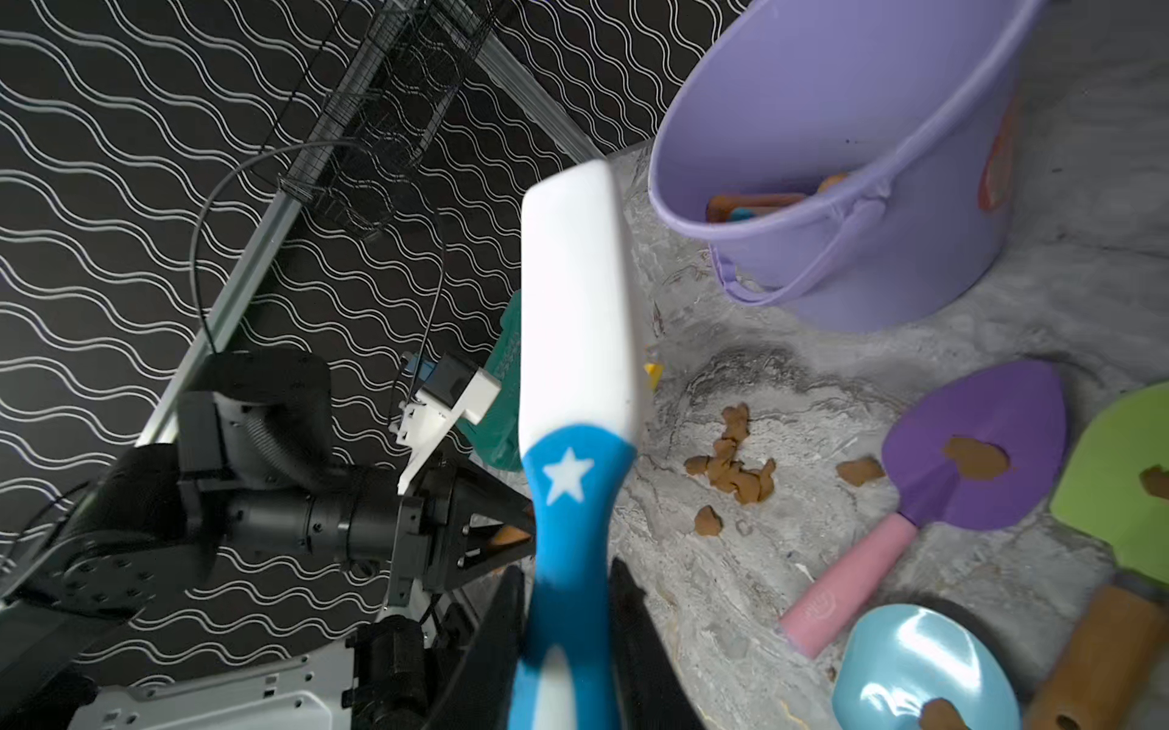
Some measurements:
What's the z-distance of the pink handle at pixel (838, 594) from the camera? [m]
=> 0.256 metres
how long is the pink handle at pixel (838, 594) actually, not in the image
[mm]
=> 103 millimetres
